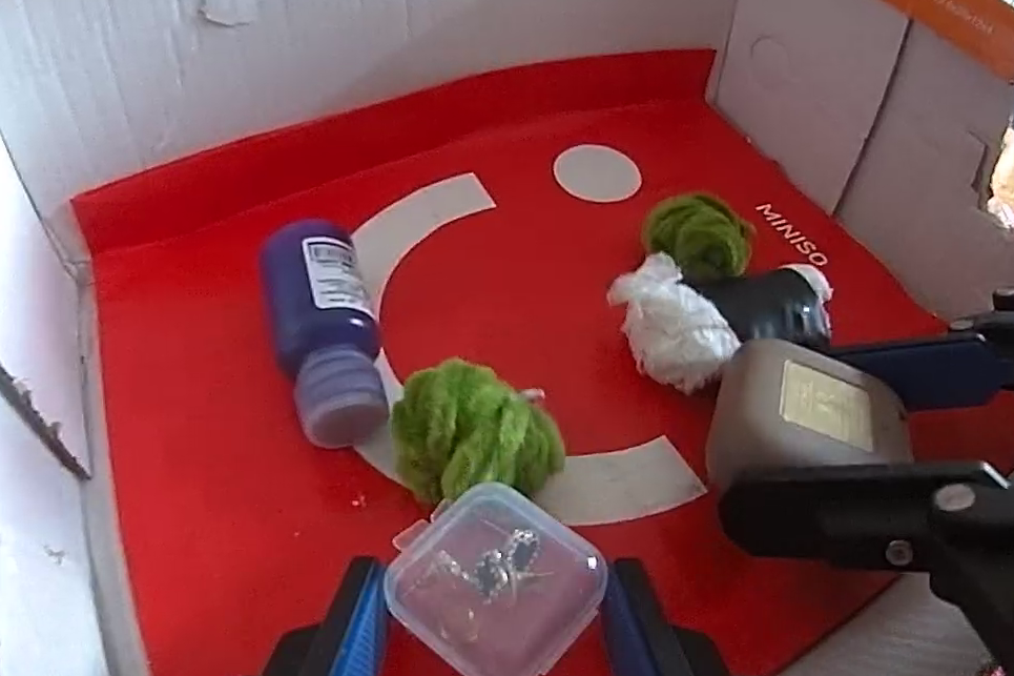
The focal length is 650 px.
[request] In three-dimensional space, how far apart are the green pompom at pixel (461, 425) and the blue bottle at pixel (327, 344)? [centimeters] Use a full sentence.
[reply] The direct distance between the green pompom at pixel (461, 425) and the blue bottle at pixel (327, 344) works out to 3.8 centimeters.
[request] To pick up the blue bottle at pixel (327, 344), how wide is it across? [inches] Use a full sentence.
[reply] The real width of the blue bottle at pixel (327, 344) is roughly 1.0 inches.
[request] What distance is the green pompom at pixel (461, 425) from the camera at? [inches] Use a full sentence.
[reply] The distance from the camera to the green pompom at pixel (461, 425) is 5.3 inches.
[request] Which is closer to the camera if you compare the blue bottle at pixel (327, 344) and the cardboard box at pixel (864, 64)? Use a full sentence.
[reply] Looking at the blue bottle at pixel (327, 344) and the cardboard box at pixel (864, 64), what sits nearer the lens is the blue bottle.
